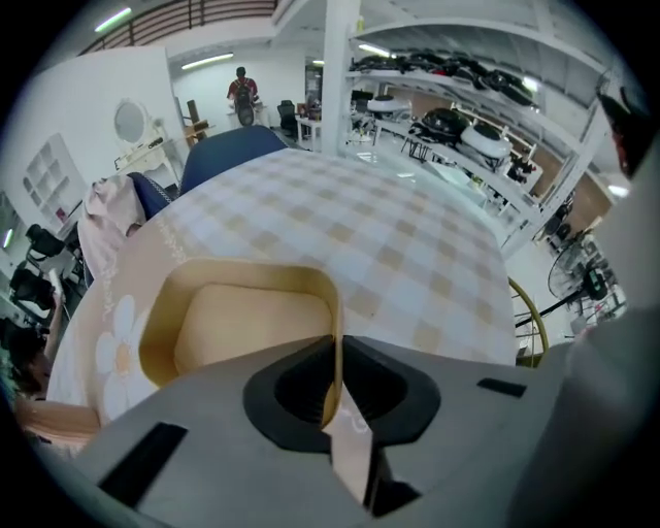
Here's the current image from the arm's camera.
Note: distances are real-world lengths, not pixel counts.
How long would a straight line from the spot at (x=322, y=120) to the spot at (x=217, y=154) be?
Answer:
About 1758 mm, straight-line.
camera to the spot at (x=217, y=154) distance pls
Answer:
Maybe 334 mm.
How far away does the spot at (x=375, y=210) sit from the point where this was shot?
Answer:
223 mm, roughly.
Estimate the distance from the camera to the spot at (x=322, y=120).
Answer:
Its depth is about 1437 mm.
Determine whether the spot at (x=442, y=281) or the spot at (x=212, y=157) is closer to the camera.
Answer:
The spot at (x=442, y=281) is closer to the camera.
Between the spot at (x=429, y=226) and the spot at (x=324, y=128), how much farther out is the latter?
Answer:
1304 mm farther.
